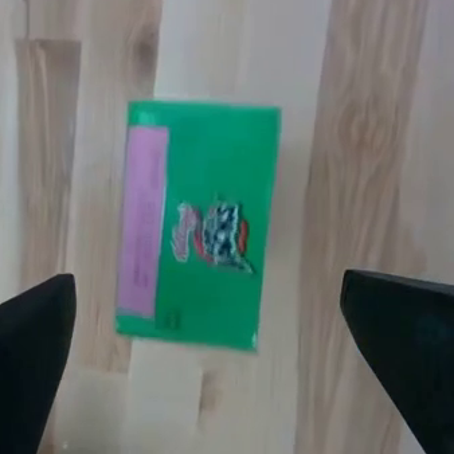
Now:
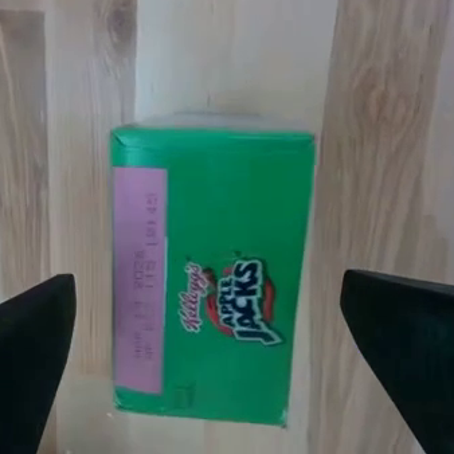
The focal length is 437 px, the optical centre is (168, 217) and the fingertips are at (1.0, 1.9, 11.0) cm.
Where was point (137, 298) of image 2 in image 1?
[138, 234]
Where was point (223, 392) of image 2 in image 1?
[204, 316]
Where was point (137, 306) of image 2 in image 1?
[139, 240]
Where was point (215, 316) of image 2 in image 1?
[200, 246]
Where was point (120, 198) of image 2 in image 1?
[131, 154]
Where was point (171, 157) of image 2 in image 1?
[172, 121]
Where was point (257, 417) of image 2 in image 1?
[232, 341]
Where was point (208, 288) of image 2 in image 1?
[195, 224]
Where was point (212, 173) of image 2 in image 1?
[203, 134]
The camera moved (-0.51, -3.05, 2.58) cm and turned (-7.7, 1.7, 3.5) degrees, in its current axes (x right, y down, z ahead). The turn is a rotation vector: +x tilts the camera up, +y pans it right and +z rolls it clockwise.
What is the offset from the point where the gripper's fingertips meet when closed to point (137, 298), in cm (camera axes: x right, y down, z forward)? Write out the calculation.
Same point in image 1: (138, 234)
Lens distortion: small
With the camera's turn undone = (138, 234) rotated by (7.7, -1.7, -3.5) degrees = (124, 177)
Parallax in y = 177 − 298 = -121 px
Pixels from centre = 177 − 217 = -40 px
Depth = (focal length × move down − pixels from centre × move ahead) / parallax = (437 × (-3.05) − (-40) × 2.58) / (-121) = (-1332.85 − (-103.2)) / (-121) = -1229.65 / (-121) = 10.2 cm
Right of the camera = (x − centre x) × depth / focal length = (137 − 168) × 10.2 / 437 = -0.7 cm
Down from the camera = (y − centre y) × depth / focal length = (298 − 217) × 10.2 / 437 = 1.9 cm
Offset = (right, down, depth) − fingertips = (-0.7, 1.9, 10.2) − (1.0, 1.9, 11.0) = (-1.7, 0.0, -0.8) cm
Between the fingers? yes
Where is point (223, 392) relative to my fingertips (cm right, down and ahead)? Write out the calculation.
Same point in image 1: (204, 316)
Lens distortion: small
With the camera's turn undone = (204, 316) rotated by (7.7, -1.7, -3.5) degrees = (194, 254)
Parallax in y = 254 − 392 = -138 px
Pixels from centre = 254 − 217 = 37 px
Depth = (focal length × move down − pixels from centre × move ahead) / parallax = (437 × (-3.05) − 37 × 2.58) / (-138) = (-1332.85 − 95.46) / (-138) = -1428.31 / (-138) = 10.4 cm
Right of the camera = (x − centre x) × depth / focal length = (223 − 168) × 10.4 / 437 = 1.3 cm
Down from the camera = (y − centre y) × depth / focal length = (392 − 217) × 10.4 / 437 = 4.2 cm
Offset = (right, down, depth) − fingertips = (1.3, 4.2, 10.4) − (1.0, 1.9, 11.0) = (0.3, 2.3, -0.6) cm
Between the fingers? no
